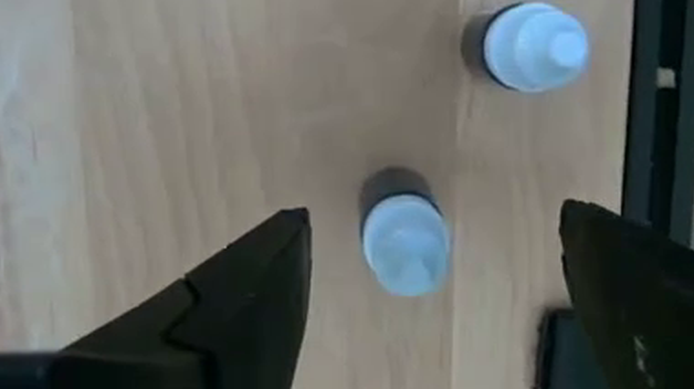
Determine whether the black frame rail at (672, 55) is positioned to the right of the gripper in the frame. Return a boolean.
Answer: true
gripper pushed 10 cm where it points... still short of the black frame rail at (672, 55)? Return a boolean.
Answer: false
